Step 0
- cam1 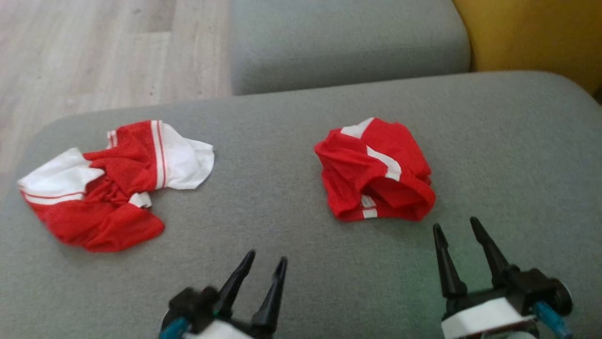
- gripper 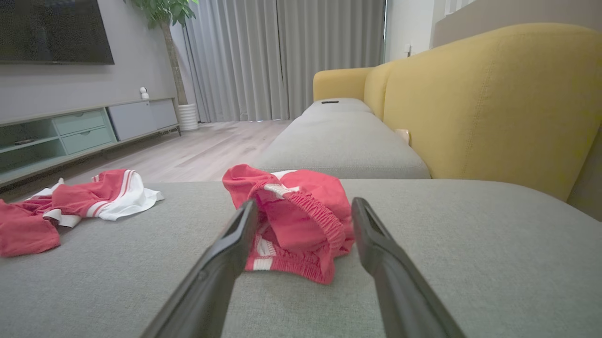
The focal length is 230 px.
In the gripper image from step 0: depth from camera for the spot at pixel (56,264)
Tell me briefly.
0.29 meters.

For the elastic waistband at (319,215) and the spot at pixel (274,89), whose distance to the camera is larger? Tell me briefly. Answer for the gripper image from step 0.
Looks like the spot at pixel (274,89).

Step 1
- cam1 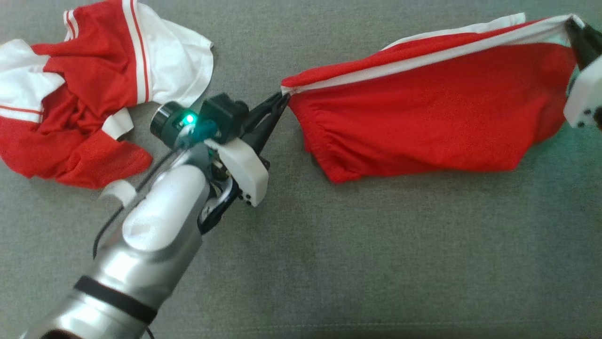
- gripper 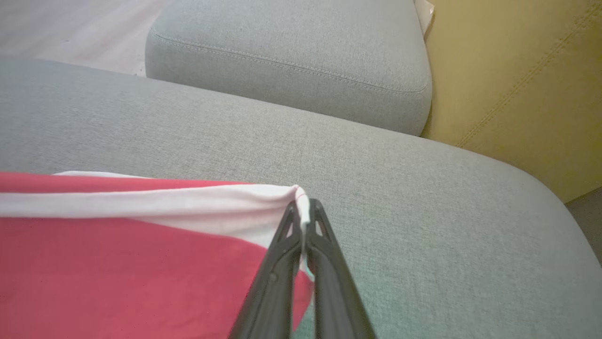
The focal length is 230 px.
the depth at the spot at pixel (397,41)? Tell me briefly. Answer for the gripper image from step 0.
2.47 meters.

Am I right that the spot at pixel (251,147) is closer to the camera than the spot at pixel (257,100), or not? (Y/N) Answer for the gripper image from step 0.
Y.

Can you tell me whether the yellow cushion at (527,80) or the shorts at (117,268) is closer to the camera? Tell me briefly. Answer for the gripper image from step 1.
The shorts, I think.

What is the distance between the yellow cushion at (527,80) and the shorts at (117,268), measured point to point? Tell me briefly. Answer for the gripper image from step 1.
~0.48 meters

